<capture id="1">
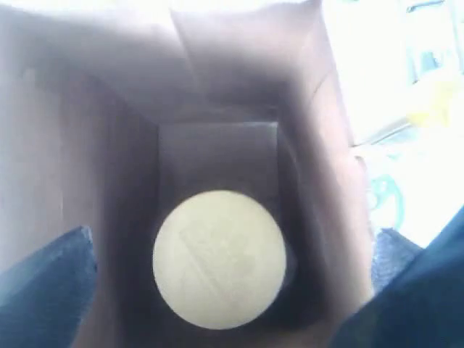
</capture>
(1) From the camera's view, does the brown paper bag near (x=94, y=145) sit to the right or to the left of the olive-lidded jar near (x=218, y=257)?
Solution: Left
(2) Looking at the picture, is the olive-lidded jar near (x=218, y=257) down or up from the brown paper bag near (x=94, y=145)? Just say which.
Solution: Down
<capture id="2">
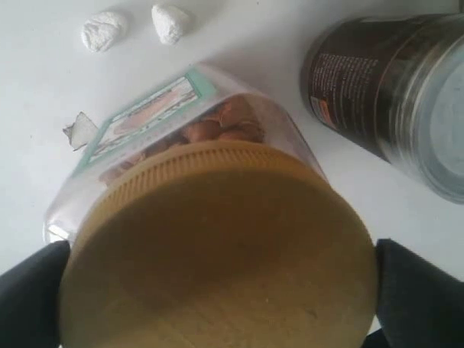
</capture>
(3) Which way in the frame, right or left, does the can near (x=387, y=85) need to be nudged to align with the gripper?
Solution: Left
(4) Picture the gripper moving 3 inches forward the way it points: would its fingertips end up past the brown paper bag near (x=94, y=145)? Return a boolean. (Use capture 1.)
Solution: False
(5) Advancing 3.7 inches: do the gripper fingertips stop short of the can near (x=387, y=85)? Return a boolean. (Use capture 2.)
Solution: False
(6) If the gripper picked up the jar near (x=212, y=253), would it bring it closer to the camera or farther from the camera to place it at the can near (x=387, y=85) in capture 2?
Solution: Farther
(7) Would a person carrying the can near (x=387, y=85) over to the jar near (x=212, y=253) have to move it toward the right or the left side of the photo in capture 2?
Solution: Left
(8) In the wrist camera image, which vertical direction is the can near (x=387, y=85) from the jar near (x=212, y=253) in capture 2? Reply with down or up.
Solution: Up
